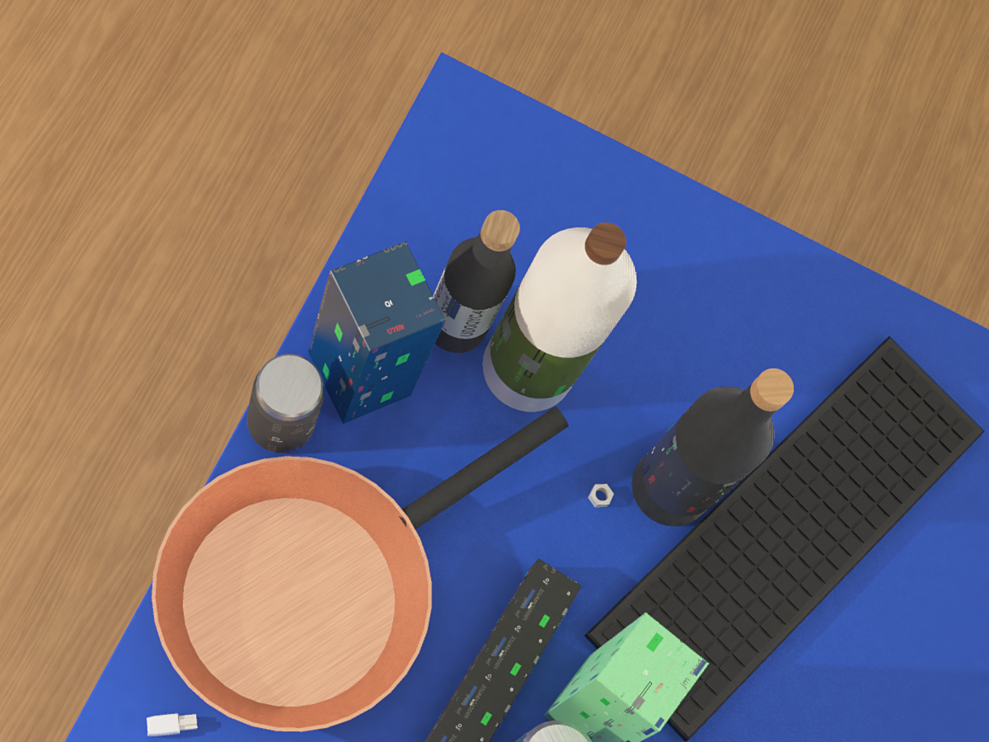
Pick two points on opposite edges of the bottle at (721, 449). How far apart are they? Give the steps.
Actual span ≈ 7.3 cm
Edge pixels: (685, 413), (747, 475)
Apparent span = √((747 - 685)² + (475 - 413)²) = 88 px
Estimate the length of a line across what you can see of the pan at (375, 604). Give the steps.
Actual span ≈ 19.7 cm
Edge pixels: (352, 470), (391, 690)
Apparent span = √((391 - 352)² + (690 - 470)²) = 223 px
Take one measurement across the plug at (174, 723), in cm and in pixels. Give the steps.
Actual span ≈ 4.0 cm
Edge pixels: (148, 726), (196, 721)
Apparent span = √((196 - 148)² + (726 - 721)²) = 48 px
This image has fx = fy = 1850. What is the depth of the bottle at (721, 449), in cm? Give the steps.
Depth = focal length · actual span / apparent span = 1850 · 7.3 / 88 = 153.5 cm
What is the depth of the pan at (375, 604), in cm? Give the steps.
Depth = focal length · actual span / apparent span = 1850 · 19.7 / 223 = 163.4 cm
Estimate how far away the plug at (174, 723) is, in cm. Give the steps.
Depth = focal length · actual span / apparent span = 1850 · 4.0 / 48 = 154.2 cm
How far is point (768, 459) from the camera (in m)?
1.744
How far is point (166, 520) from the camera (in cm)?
234.0
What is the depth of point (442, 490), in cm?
163.7
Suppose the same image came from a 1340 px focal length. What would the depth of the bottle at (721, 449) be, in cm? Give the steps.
Depth = focal length · actual span / apparent span = 1340 · 7.3 / 88 = 111.2 cm
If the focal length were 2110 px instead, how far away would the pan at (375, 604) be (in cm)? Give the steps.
Depth = focal length · actual span / apparent span = 2110 · 19.7 / 223 = 186.4 cm
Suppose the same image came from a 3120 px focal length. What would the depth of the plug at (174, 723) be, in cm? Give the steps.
Depth = focal length · actual span / apparent span = 3120 · 4.0 / 48 = 260.0 cm
